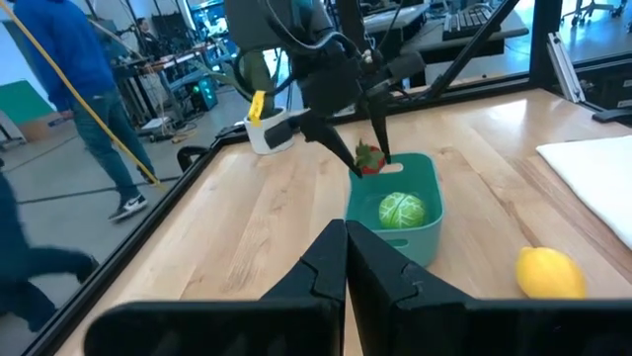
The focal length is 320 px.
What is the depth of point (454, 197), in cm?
40.8
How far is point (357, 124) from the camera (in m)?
0.712
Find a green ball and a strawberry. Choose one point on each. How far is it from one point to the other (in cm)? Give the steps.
Green ball: pixel (402, 208), depth ~ 34.3 cm
Strawberry: pixel (369, 154), depth ~ 35.1 cm
Gap across the image ~ 6.7 cm
Depth gap = 35.1 - 34.3 = 0.8 cm
Distance = sqrt(gap across the image**2 + depth gap**2) = sqrt(6.7**2 + 0.8**2) = 6.7 cm
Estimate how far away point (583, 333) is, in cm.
3.6
